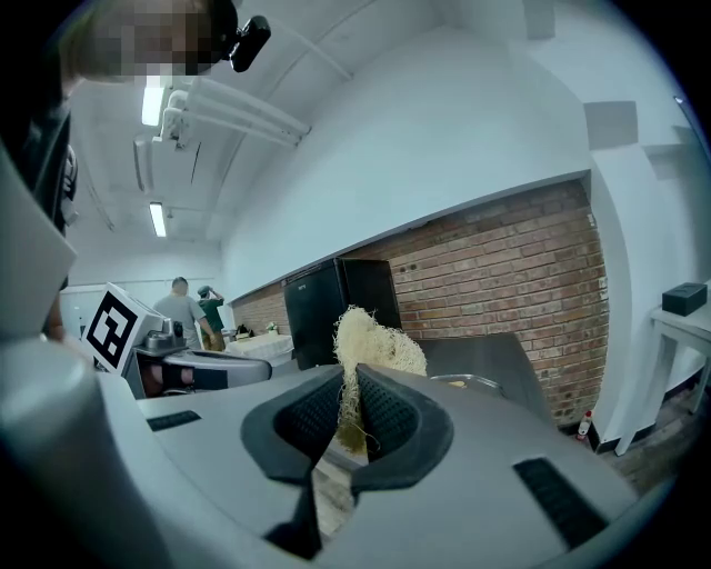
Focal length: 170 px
What's the depth to the spot at (360,382) in m? Return JSON.
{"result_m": 0.10}
Please report the distance between the lens and the spot at (351,241). Measure in m. Return JSON.
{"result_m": 1.09}
If you measured from the camera, how much farther would the spot at (219,187) be than the spot at (226,363) in m? Return JSON.
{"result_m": 1.94}
Hey, which is nearer the camera, the spot at (264,332) or the spot at (298,173)? Return JSON.
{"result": "spot at (298,173)"}
Measure how far the spot at (257,316) and the spot at (360,382) are from each other. Measure in m. Return JSON.
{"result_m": 2.96}
How far is the spot at (257,316) from where the picture was taken in m? Return JSON.
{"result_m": 2.51}
